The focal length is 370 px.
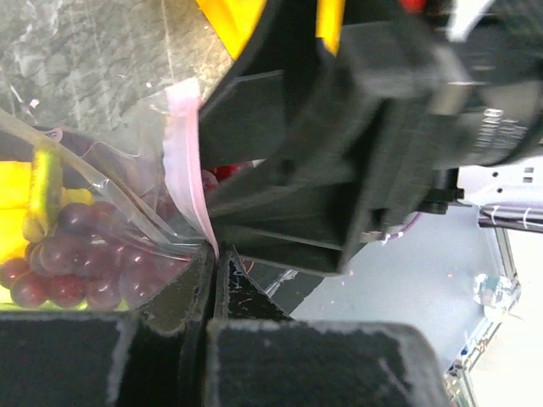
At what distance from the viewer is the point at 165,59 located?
15.09 inches

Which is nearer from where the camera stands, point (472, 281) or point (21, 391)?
point (21, 391)

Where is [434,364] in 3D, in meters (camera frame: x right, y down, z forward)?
(0.015, 0.014, 0.034)

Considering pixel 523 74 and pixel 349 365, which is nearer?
pixel 349 365

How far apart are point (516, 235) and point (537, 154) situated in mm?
911

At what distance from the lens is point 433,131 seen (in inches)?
3.94

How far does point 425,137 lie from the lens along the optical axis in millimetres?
101

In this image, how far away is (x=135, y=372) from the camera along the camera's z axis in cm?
3.6

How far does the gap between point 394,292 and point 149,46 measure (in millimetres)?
536

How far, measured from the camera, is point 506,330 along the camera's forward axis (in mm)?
946

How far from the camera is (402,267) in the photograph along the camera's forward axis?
651mm

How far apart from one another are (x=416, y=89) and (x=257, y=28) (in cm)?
8.2

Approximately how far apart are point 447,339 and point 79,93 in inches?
30.85

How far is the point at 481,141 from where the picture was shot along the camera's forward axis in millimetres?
124

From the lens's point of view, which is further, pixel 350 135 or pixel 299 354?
pixel 350 135

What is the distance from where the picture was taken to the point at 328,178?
0.110 meters

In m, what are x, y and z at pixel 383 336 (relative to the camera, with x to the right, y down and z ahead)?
(0.010, 0.012, 0.034)

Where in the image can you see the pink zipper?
(183, 170)
